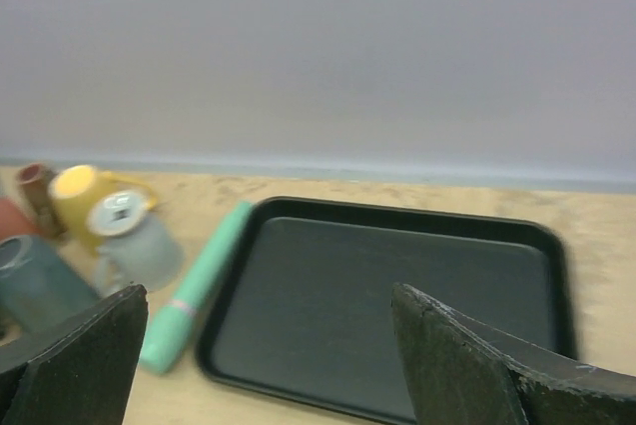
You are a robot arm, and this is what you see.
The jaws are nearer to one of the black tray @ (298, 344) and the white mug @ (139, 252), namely the black tray.
